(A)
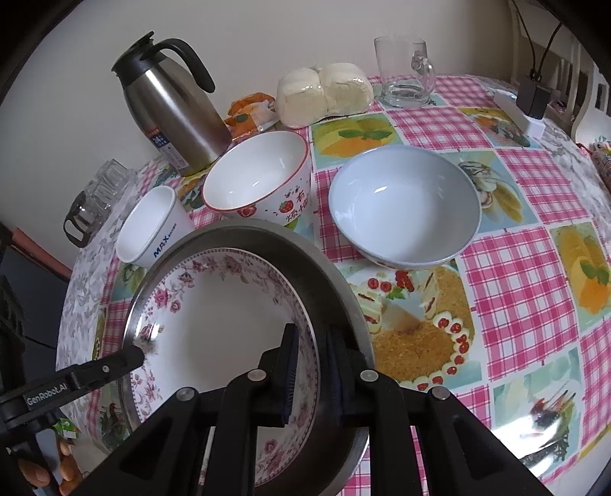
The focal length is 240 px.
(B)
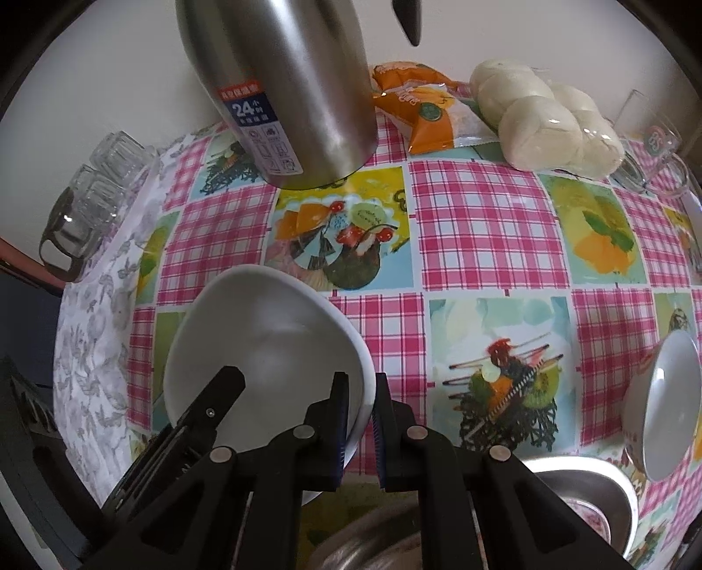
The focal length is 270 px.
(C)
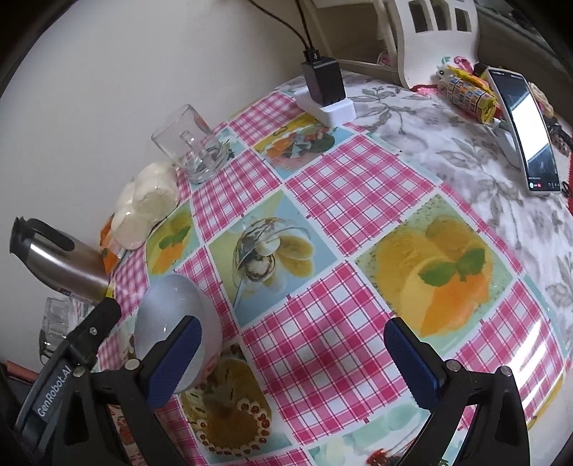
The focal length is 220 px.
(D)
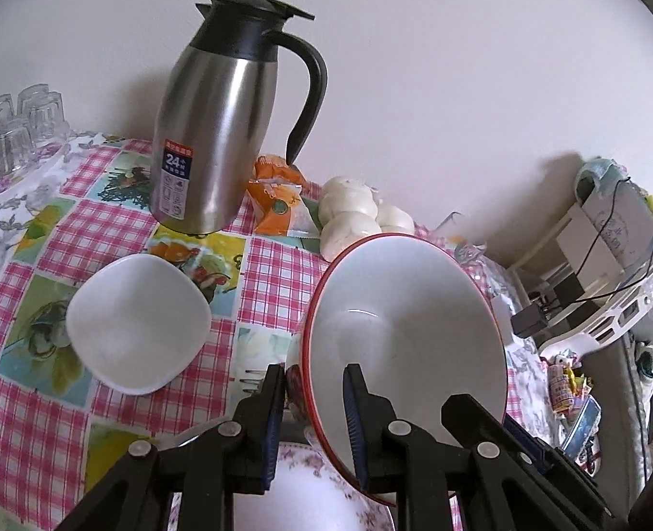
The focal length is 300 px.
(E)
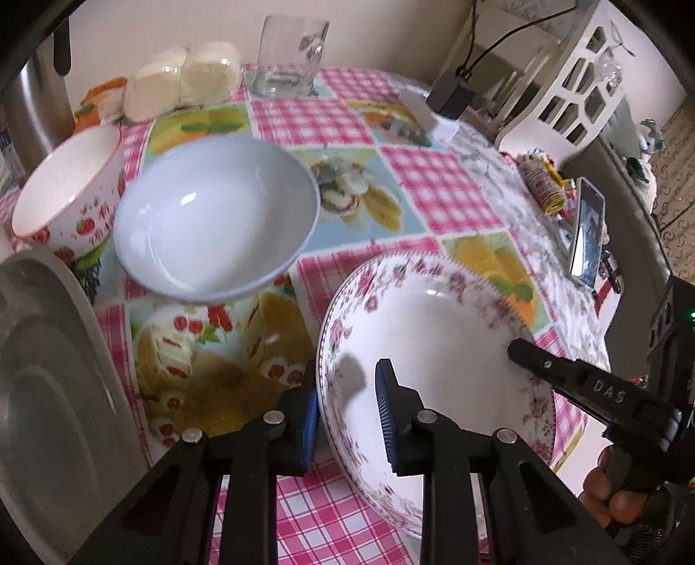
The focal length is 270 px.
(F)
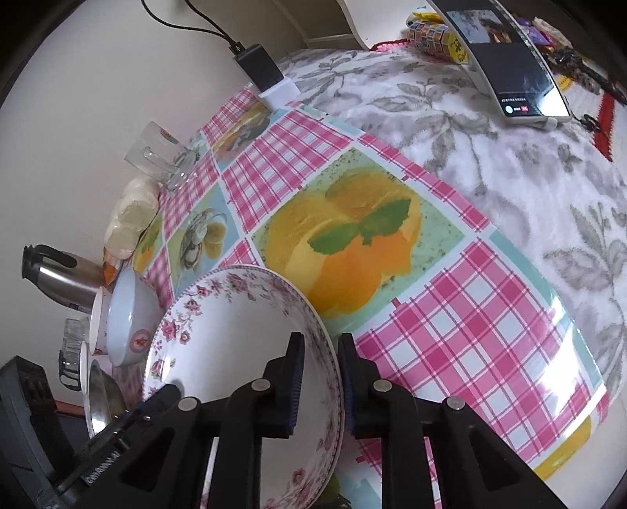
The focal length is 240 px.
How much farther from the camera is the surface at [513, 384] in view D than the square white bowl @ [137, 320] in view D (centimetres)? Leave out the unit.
18.9

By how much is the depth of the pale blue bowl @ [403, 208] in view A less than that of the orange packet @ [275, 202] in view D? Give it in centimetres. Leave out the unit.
17.5

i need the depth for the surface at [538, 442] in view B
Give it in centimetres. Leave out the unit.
13.8

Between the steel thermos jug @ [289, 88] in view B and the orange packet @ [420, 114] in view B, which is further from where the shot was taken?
orange packet

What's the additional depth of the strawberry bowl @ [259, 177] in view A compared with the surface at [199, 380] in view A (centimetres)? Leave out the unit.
9.4

